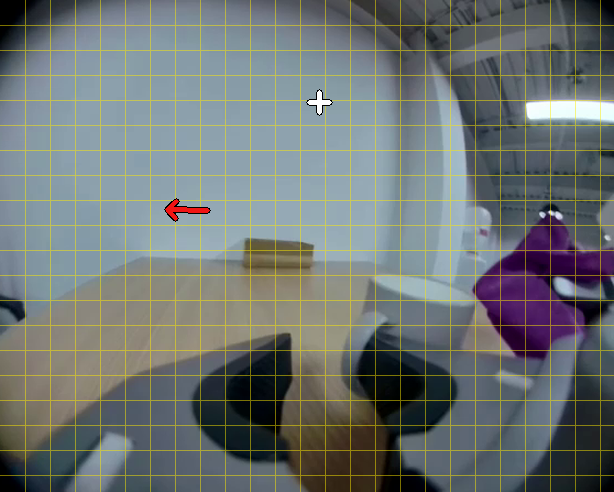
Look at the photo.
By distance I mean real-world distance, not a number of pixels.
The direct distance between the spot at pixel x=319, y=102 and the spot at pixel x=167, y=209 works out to 743 mm.
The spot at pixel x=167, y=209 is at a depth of 442 mm.
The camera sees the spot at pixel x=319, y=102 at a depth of 612 mm.
